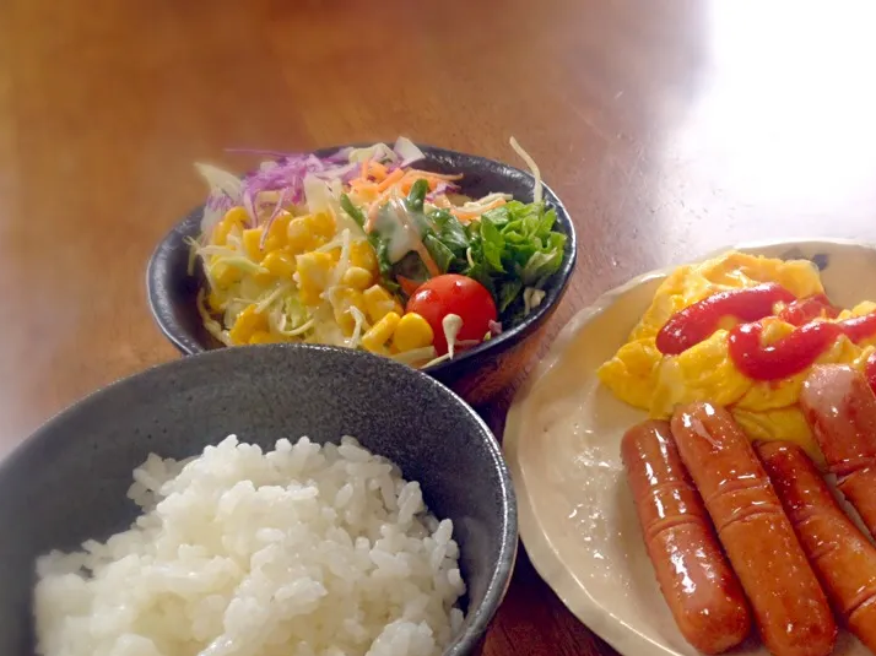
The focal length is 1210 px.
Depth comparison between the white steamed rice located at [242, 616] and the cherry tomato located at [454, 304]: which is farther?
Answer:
the cherry tomato
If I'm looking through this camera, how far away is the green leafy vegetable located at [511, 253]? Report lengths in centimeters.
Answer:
40.3 cm
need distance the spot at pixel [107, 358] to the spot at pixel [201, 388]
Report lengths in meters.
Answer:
0.136 m
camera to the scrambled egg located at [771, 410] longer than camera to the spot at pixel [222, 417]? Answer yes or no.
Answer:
yes
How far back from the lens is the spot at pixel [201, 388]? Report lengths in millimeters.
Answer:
328 mm
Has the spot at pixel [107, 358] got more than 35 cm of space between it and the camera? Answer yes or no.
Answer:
yes
